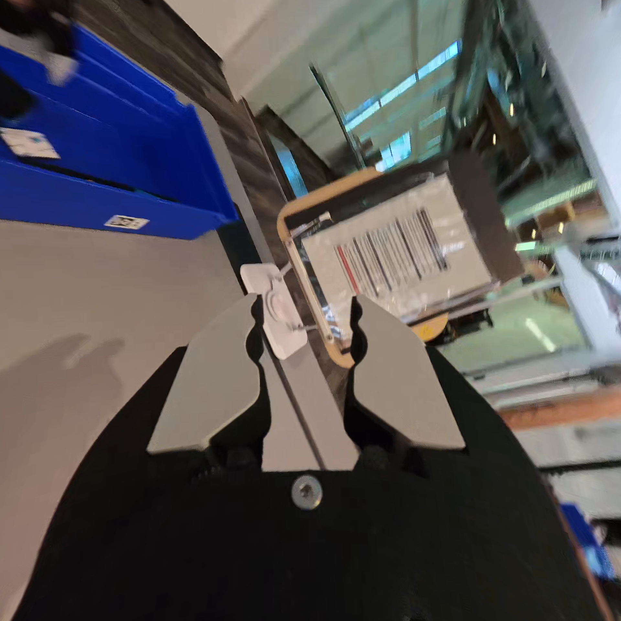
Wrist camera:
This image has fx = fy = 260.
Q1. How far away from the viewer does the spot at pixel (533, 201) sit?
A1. ~402 cm.

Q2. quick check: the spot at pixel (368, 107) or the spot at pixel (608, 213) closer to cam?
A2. The spot at pixel (608, 213).

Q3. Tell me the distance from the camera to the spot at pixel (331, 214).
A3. ~49 cm.

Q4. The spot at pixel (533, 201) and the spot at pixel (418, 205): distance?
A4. ~504 cm.

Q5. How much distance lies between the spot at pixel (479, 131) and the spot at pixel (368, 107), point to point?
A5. ~205 cm.

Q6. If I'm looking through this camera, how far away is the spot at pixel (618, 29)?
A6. ~179 cm.

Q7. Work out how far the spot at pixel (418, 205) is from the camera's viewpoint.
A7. ~47 cm.

